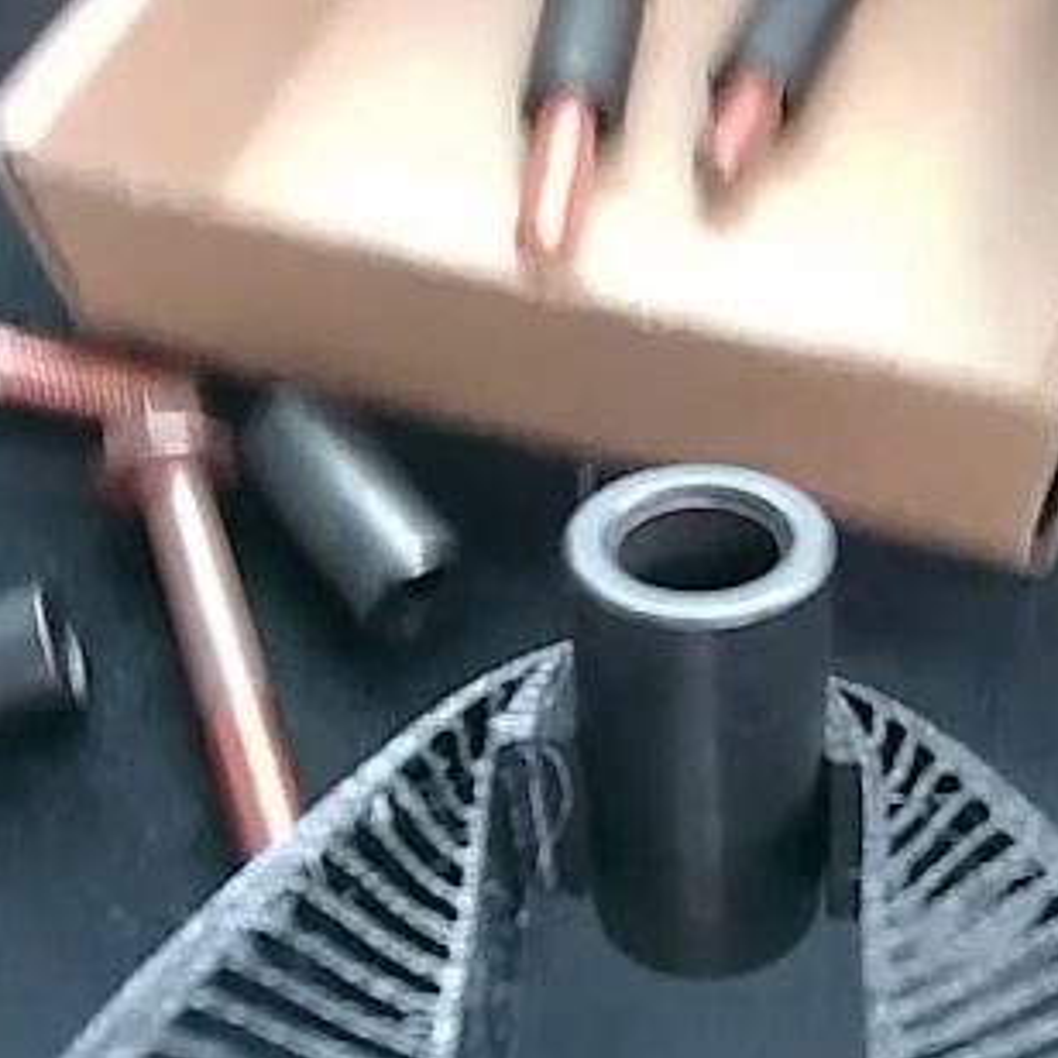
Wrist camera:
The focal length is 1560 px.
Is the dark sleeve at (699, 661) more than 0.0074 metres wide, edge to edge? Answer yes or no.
Yes.
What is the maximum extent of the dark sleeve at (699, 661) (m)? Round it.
0.04 metres.
